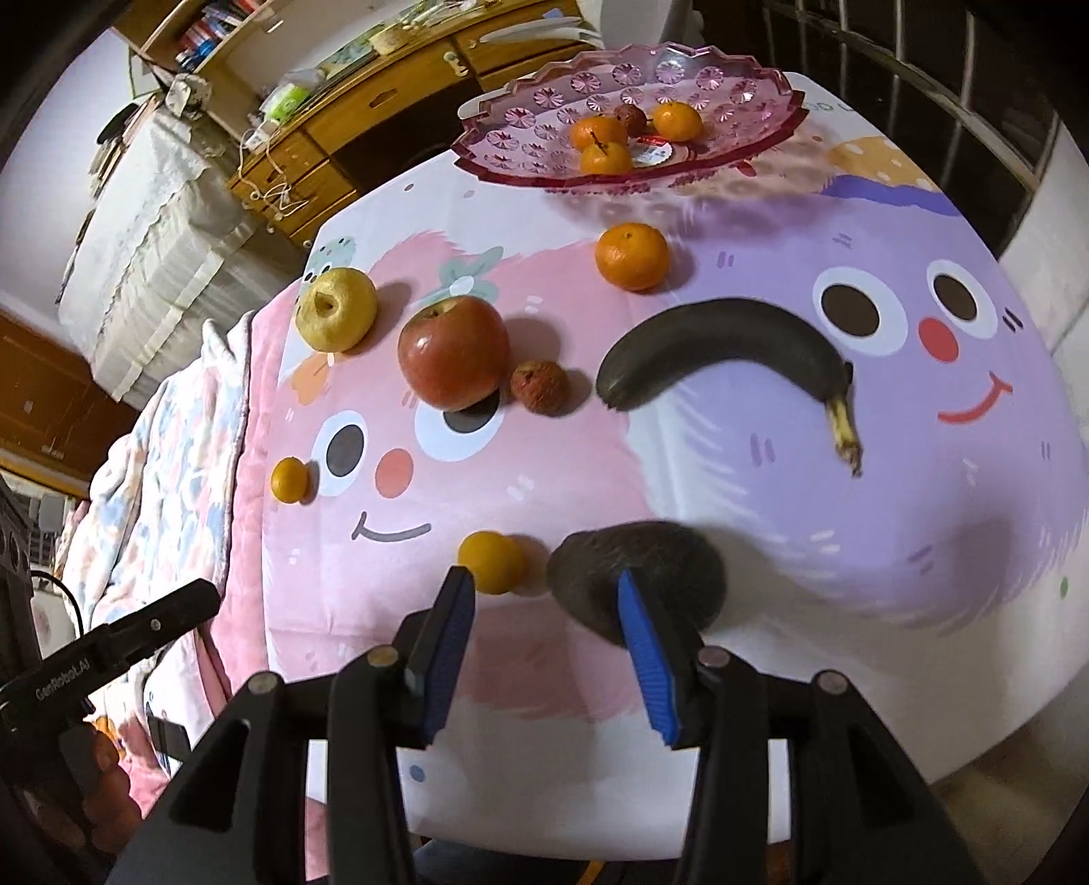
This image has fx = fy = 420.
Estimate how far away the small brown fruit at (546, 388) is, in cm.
22.1
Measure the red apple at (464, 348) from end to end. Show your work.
True span ≈ 6.3 cm
Endpoints: (403, 375), (506, 331)
Apparent span = √((506 − 403)² + (375 − 331)²) = 112 px
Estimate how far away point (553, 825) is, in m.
0.167
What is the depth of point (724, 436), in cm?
19.6
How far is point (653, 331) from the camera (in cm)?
20.0
